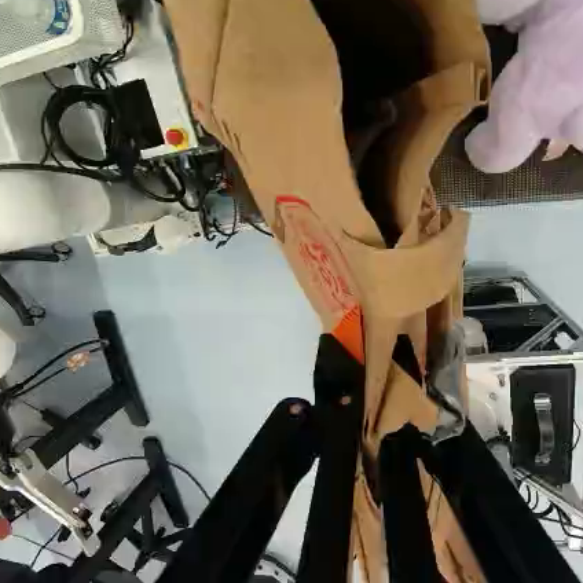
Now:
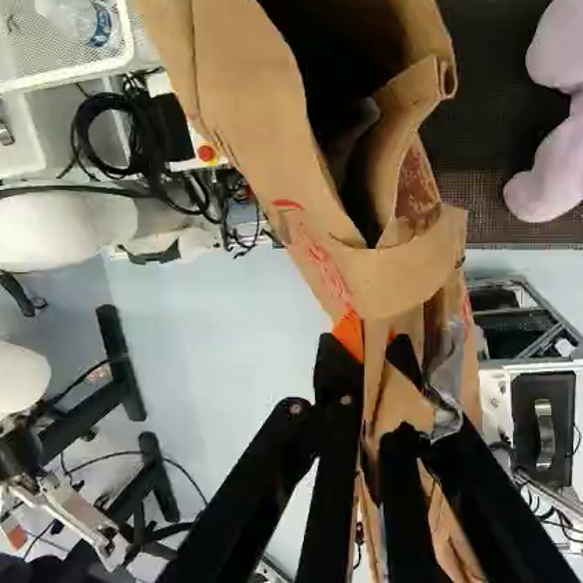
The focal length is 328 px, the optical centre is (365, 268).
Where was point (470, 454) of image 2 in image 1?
on the gripper
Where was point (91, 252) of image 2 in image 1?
[58, 234]
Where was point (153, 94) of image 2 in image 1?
[120, 81]
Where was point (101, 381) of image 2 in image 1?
[101, 385]
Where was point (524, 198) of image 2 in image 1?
[482, 146]
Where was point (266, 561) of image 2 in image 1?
[275, 562]
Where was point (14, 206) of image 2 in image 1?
out of view
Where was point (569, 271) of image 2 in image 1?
[560, 246]
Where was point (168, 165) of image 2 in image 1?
[140, 154]
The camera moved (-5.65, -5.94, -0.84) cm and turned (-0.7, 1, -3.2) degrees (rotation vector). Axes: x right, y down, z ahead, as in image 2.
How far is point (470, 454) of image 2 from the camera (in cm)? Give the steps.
In image 1: it moves with the camera, so can't triangulate
Depth ≈ 10.5 cm
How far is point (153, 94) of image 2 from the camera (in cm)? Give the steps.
In image 1: (120, 81)
Lens distortion: small
Corrected for the turn = (120, 81) rotated by (0.7, -1, 3.2) degrees = (120, 59)
Disparity in y = 59 - 94 = -35 px
Pixels from centre = 59 - 268 = -209 px
Depth = (focal length × move down - pixels from centre × move ahead) / disparity = (328 × (-5.94) - (-209) × (-0.84)) / (-35) = (-1948.32 - 175.56) / (-35) = -2123.88 / (-35) = 60.7 cm
